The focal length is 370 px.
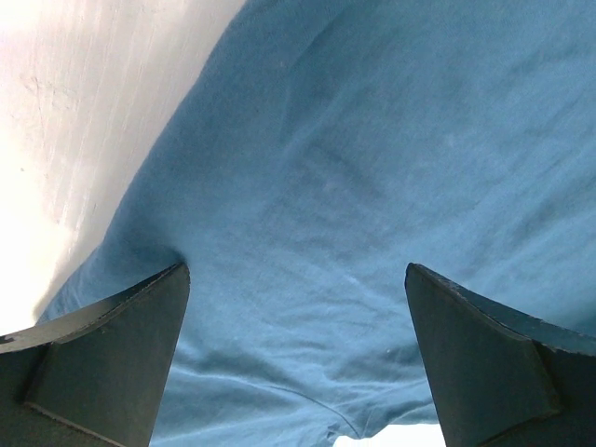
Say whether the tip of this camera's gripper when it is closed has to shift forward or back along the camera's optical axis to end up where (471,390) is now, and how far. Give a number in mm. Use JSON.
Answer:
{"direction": "back", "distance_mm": 57}

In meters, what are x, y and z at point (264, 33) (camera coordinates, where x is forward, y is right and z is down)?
(0.119, -0.012, -0.064)

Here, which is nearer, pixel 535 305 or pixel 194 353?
pixel 194 353

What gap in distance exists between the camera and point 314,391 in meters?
0.248

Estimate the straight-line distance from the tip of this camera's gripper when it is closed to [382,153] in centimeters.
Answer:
6.1

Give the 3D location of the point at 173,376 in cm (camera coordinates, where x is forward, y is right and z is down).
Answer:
(21.1, -7.4, 8.6)

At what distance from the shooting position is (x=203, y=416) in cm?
23.5

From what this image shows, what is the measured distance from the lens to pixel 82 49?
0.368ft

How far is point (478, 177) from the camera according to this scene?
17.1cm

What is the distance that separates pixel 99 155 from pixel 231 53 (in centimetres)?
6.0

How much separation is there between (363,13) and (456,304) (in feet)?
0.322

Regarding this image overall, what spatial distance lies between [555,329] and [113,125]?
5.65 inches

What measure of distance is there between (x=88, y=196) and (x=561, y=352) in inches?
5.99

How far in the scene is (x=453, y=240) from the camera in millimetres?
192

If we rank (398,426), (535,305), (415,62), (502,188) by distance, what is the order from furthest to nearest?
(398,426)
(535,305)
(502,188)
(415,62)

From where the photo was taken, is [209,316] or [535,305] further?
[535,305]

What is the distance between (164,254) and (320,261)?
0.073 metres

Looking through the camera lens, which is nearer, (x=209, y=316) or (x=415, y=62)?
(x=415, y=62)

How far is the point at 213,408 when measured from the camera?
0.233 m

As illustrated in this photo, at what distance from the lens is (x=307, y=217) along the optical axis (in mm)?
165

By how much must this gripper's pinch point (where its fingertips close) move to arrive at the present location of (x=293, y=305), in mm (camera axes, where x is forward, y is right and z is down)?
(47, -2, 24)

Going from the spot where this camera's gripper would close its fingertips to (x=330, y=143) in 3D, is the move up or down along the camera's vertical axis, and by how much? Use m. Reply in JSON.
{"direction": "up", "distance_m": 0.051}

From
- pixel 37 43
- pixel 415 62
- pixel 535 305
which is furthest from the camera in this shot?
pixel 535 305

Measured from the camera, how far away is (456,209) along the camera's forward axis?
0.180 metres

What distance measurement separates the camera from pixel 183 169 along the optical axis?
14.1 centimetres

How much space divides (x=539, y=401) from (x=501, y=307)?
3.4cm

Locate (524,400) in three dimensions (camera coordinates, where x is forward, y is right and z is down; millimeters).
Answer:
(71, 44, 34)
